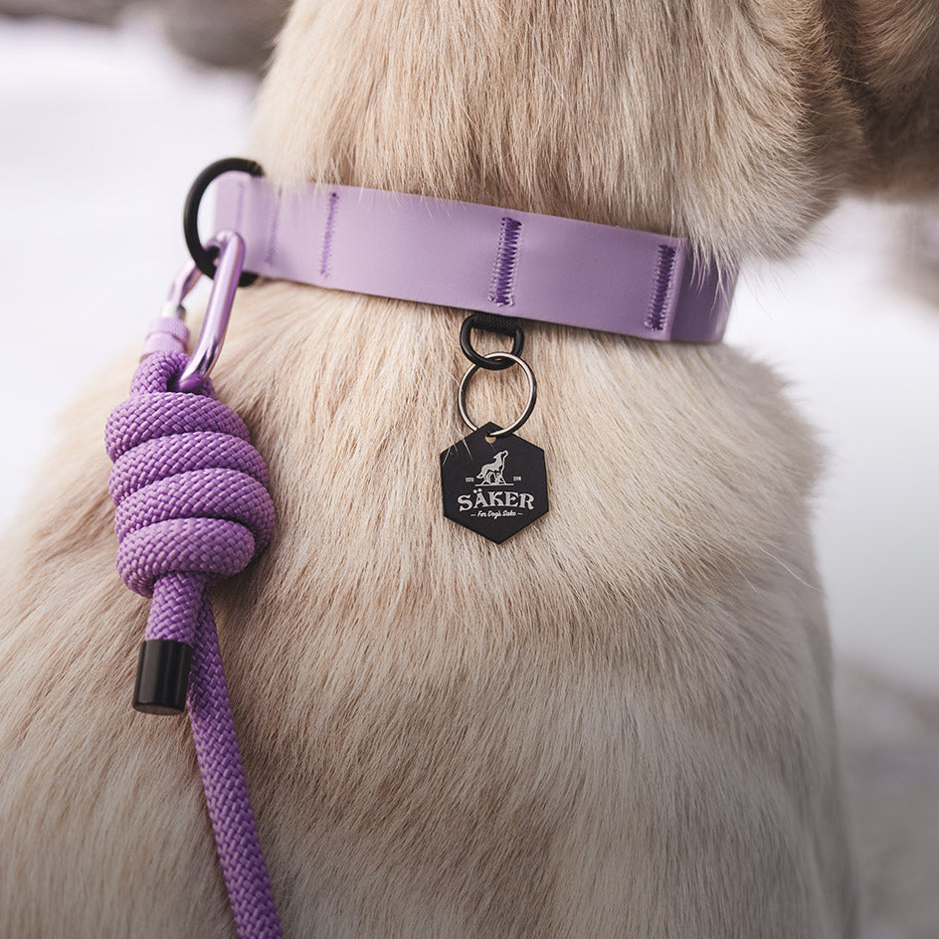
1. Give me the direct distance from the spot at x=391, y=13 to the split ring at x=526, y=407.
approximately 0.10 m
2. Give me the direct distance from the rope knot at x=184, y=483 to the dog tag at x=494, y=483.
approximately 0.07 m
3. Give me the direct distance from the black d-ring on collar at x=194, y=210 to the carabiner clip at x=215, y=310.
approximately 0.04 m
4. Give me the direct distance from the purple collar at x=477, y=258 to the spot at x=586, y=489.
approximately 0.06 m
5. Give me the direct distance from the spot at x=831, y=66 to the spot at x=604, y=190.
approximately 0.07 m
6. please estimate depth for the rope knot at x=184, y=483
approximately 0.29 m
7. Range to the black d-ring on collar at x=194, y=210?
approximately 0.35 m
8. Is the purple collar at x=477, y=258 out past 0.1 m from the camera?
yes
